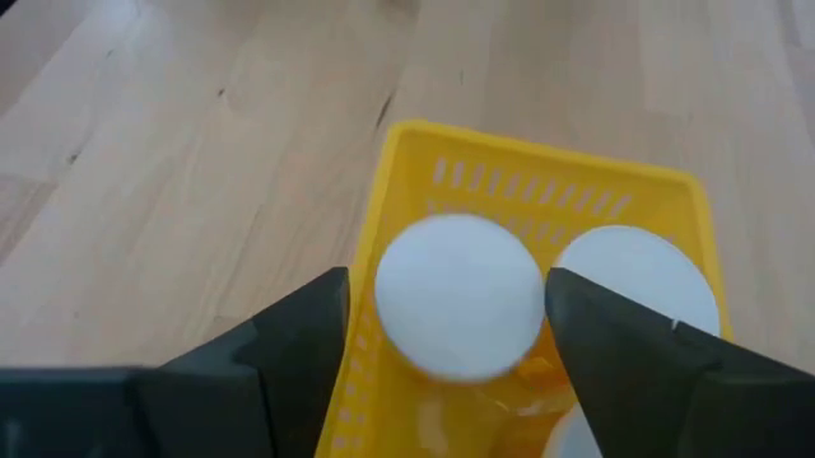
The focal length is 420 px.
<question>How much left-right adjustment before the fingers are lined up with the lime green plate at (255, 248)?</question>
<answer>I'd need a view that shows the lime green plate, and this one doesn't.</answer>
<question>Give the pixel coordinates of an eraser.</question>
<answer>I can't answer that: there isn't an eraser in the photo.</answer>
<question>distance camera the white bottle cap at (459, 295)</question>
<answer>About 10.6 centimetres.</answer>
